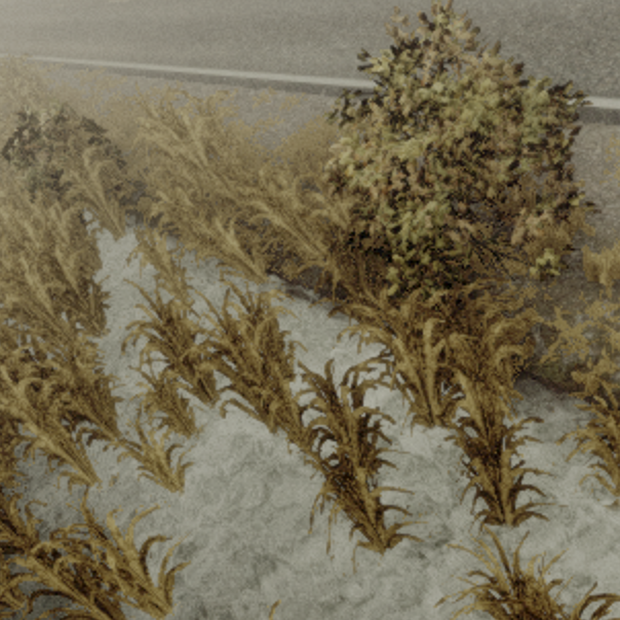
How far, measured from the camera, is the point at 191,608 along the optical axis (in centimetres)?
570

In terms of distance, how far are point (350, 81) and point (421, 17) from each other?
5932mm

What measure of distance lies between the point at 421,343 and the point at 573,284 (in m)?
2.03

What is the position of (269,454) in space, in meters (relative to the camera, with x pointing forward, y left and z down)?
(6.78, 0.44, 1.53)

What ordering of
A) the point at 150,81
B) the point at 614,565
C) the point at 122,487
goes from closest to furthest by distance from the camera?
the point at 614,565
the point at 122,487
the point at 150,81

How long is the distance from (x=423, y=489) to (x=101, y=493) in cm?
356

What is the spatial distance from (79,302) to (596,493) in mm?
6787

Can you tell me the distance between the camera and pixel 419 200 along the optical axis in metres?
6.24

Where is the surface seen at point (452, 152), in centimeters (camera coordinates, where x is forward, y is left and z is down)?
(645, -131, -146)

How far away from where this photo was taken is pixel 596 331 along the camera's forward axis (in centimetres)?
623

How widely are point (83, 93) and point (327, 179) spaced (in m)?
13.5

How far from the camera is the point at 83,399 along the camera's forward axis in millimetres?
6922

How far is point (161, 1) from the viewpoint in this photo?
825 inches

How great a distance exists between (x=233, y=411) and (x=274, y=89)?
305 inches

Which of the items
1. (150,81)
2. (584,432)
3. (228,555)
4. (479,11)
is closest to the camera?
(584,432)

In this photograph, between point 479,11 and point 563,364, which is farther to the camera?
point 479,11

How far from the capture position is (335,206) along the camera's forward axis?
24.2ft

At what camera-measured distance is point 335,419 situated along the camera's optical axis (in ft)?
18.2

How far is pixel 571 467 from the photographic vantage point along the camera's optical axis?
5697mm

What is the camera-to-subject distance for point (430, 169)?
612 centimetres

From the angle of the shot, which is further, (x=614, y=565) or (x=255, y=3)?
(x=255, y=3)

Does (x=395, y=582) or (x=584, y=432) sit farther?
(x=395, y=582)

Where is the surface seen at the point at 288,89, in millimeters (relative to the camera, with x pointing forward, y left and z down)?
(12687, 467, -4112)
